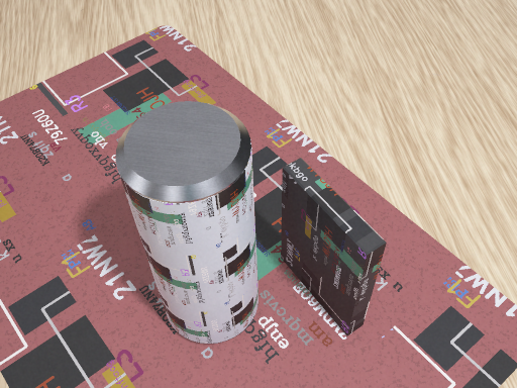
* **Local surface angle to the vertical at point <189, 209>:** 0 degrees
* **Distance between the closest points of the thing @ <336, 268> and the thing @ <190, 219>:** 23 mm
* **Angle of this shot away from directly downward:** 38 degrees
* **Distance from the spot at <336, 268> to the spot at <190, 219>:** 94 mm
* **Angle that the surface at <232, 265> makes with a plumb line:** 0 degrees
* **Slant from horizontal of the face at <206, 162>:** 0 degrees
